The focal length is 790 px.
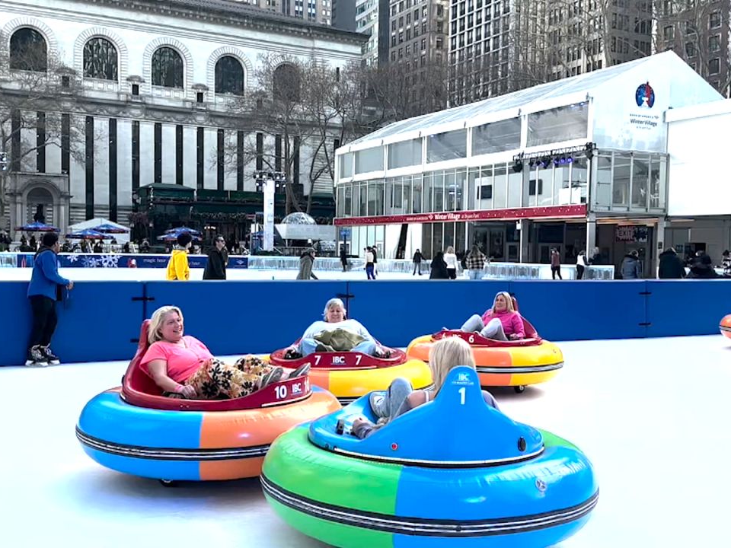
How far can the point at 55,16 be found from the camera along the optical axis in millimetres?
70205

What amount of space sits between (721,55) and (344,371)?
157 ft

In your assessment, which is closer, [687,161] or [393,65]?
[687,161]

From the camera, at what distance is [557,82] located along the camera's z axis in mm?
41595

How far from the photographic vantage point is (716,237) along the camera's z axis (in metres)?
38.1

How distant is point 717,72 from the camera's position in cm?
5277

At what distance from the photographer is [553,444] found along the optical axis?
172 inches

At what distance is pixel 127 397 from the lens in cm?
538

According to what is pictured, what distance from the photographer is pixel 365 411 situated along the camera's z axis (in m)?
4.61

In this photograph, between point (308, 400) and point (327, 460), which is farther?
point (308, 400)

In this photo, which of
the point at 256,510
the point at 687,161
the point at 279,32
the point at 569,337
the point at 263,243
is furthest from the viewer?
the point at 279,32

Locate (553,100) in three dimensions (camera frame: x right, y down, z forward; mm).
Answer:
(8542, -7919, 35725)

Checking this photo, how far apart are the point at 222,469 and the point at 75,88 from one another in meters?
67.4

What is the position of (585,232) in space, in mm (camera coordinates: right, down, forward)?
(11268, -2122, 40124)

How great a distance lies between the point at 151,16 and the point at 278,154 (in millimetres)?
18184

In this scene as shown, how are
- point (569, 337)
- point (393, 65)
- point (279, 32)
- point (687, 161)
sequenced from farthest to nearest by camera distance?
point (279, 32), point (393, 65), point (687, 161), point (569, 337)

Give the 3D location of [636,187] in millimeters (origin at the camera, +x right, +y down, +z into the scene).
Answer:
(12138, -3865, 35090)

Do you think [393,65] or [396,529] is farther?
[393,65]

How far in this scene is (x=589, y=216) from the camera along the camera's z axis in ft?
112

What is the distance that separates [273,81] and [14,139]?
68.4 feet

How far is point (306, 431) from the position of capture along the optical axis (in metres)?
4.60

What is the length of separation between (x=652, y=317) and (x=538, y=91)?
27571mm

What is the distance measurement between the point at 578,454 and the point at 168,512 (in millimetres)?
2425
